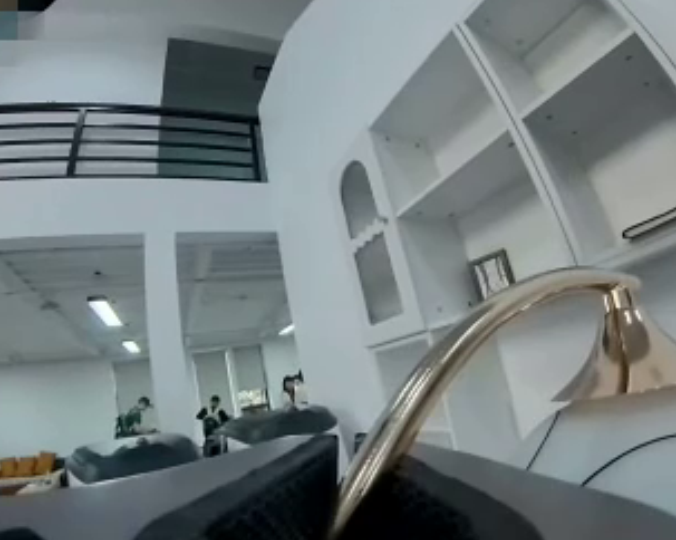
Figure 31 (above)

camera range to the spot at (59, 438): 4.5 metres
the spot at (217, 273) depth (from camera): 3.5 metres
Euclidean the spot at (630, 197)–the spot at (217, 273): 3.5 metres
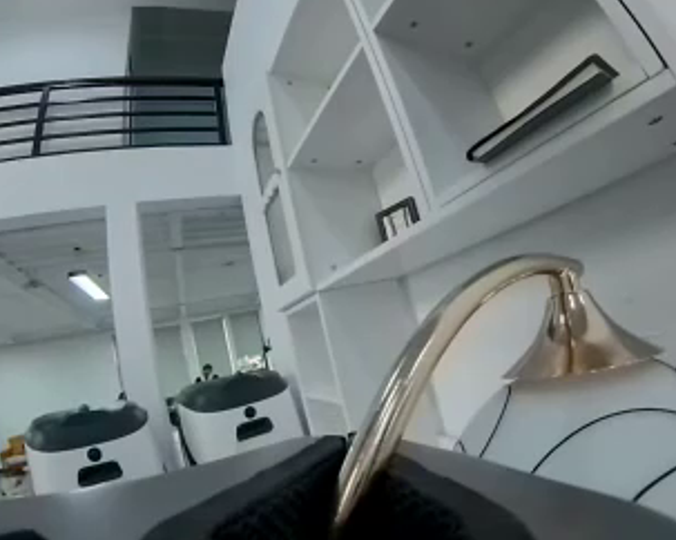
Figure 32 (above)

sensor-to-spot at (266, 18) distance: 1.6 metres
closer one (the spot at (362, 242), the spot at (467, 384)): the spot at (467, 384)
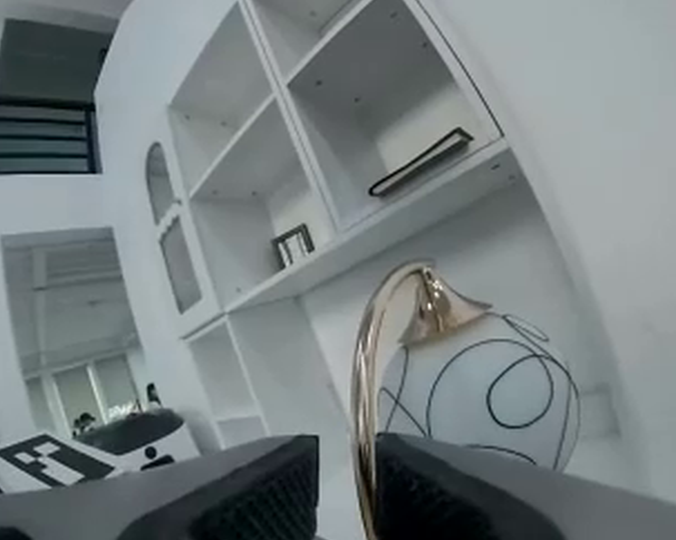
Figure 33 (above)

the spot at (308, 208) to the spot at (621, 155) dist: 0.7 metres
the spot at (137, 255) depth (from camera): 1.9 metres
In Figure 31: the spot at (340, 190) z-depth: 1.2 metres
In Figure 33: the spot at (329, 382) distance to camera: 0.9 metres
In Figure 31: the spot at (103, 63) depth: 2.8 metres
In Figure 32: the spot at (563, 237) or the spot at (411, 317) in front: the spot at (563, 237)
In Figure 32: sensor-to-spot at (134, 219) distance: 2.1 metres
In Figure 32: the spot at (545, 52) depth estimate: 0.4 metres
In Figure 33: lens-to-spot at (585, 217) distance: 0.4 metres
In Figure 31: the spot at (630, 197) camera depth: 0.6 metres
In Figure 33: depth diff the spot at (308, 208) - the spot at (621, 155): 0.5 metres
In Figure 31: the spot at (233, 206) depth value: 2.5 metres
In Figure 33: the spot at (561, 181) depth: 0.5 metres
